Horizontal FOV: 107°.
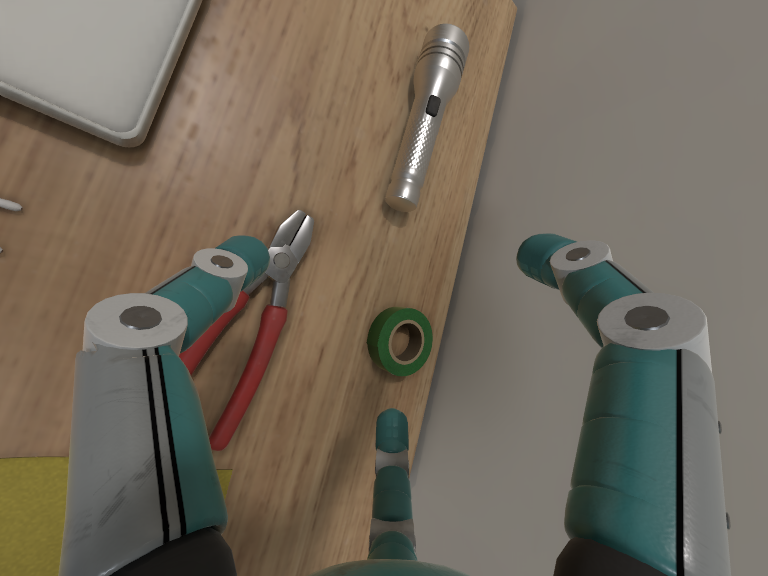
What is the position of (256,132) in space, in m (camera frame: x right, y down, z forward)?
(-0.092, -0.112, 0.208)

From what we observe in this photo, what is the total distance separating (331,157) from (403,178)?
0.206 ft

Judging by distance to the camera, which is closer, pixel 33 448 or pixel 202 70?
pixel 33 448

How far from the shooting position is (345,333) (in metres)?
0.249

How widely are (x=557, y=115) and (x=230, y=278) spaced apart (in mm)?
334

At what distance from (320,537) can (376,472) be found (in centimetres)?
16.4

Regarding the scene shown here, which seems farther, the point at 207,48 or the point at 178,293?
the point at 207,48

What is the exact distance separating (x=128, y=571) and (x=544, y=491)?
0.795 ft

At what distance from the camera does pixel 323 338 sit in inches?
9.40

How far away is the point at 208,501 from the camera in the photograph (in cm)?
4.6

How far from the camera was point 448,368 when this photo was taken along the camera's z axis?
30.0 cm

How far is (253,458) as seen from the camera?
211 millimetres

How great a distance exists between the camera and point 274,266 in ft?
0.669

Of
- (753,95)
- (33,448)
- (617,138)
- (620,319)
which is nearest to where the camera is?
(620,319)

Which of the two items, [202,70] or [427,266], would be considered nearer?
[202,70]

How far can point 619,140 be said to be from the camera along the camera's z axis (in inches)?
8.97

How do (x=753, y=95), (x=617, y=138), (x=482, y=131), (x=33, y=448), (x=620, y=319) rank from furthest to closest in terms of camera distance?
(x=482, y=131) → (x=617, y=138) → (x=753, y=95) → (x=33, y=448) → (x=620, y=319)

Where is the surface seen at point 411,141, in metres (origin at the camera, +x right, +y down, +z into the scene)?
(0.024, -0.128, 0.252)

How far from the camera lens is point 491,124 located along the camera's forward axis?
1.169 ft

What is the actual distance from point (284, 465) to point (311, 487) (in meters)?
0.034

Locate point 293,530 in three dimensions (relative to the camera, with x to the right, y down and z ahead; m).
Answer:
(-0.072, 0.193, 0.229)

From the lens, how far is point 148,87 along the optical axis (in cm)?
17.2

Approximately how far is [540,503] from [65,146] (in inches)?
14.36
